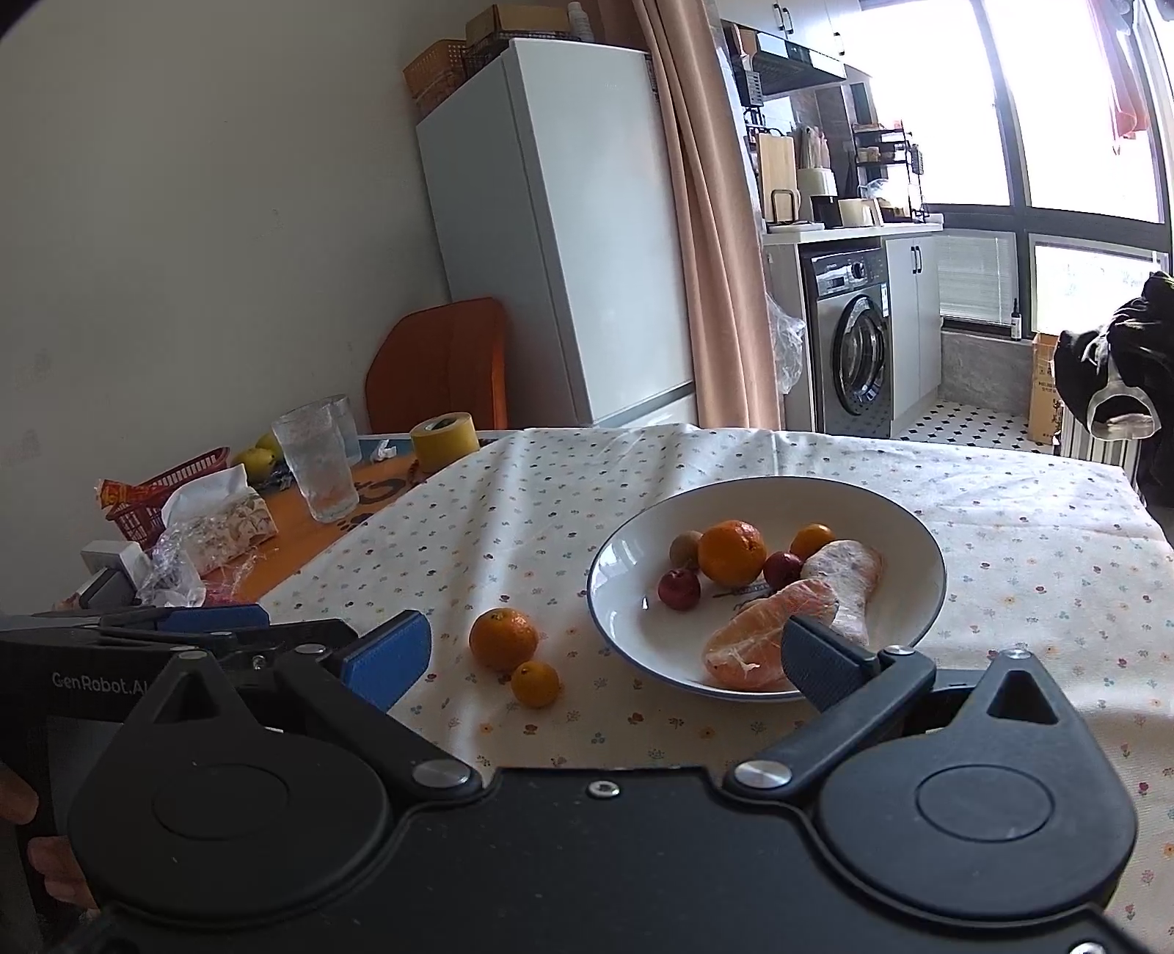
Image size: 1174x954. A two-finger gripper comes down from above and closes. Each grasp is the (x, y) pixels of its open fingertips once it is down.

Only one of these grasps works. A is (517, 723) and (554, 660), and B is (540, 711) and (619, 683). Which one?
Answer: A

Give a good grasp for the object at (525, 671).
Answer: [[519, 724], [557, 660]]

